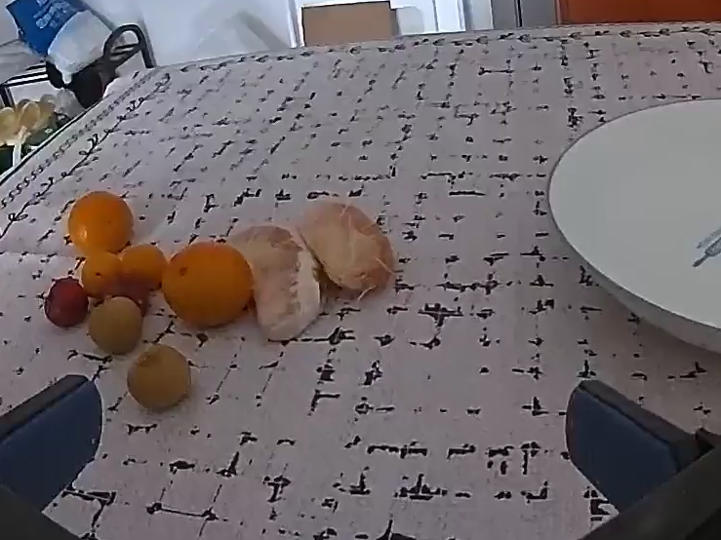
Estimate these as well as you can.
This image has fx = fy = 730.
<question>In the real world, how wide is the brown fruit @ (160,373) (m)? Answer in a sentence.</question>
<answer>The true width of the brown fruit @ (160,373) is 0.026 m.</answer>
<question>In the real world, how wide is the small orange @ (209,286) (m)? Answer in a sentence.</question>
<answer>The true width of the small orange @ (209,286) is 0.043 m.</answer>
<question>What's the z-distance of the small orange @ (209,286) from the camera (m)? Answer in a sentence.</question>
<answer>Measured from the camera, the small orange @ (209,286) is 0.333 m away.</answer>
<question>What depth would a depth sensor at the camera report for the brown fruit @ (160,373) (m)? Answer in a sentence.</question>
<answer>The estimated depth of the brown fruit @ (160,373) from the camera is 0.295 m.</answer>
